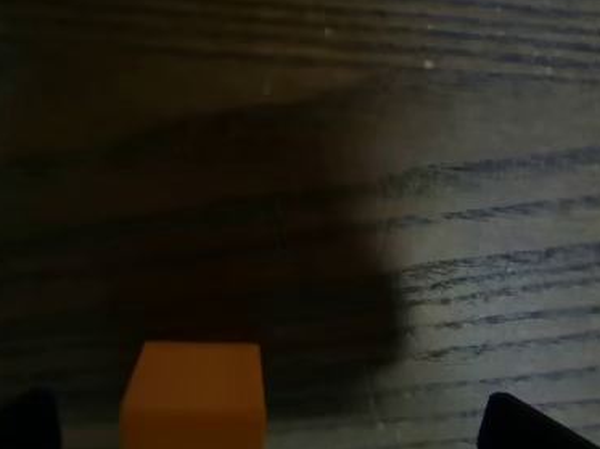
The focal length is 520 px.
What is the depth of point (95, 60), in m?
0.102
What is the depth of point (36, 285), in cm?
11.1
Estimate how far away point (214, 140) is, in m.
0.106
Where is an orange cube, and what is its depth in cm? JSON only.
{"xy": [195, 425], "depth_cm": 8.3}
